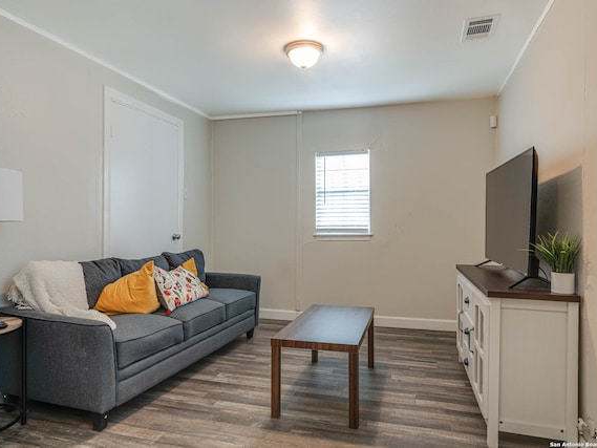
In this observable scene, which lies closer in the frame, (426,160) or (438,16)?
(438,16)

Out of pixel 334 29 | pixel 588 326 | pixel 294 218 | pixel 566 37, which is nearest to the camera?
pixel 588 326

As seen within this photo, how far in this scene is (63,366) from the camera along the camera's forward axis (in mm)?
2233

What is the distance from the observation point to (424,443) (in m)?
2.08

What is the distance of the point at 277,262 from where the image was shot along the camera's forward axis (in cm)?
477

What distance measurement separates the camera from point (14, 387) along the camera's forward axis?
239 cm

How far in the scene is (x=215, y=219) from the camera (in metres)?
5.01

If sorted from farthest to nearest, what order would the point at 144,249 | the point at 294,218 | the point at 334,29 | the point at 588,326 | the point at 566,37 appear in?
the point at 294,218, the point at 144,249, the point at 334,29, the point at 566,37, the point at 588,326

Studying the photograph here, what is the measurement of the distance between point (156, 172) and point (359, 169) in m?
2.23

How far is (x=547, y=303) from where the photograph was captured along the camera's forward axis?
1947 millimetres

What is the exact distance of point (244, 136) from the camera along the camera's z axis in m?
4.89

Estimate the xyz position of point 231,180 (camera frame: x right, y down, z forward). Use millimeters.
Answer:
(-861, -552, 4951)

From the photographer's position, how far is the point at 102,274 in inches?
116

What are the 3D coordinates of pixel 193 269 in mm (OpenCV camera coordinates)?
(-1041, 447, 3836)

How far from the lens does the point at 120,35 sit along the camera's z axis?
280 cm

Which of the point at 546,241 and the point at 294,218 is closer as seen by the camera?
the point at 546,241

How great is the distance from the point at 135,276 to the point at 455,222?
127 inches

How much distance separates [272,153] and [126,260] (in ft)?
7.30

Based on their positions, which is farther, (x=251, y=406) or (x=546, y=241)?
(x=251, y=406)

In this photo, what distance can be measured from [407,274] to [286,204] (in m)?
1.65

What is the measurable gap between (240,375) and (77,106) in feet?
8.15

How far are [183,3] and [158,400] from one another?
8.42 feet

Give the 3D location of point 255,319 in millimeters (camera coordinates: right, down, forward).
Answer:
(-444, 985, 3982)
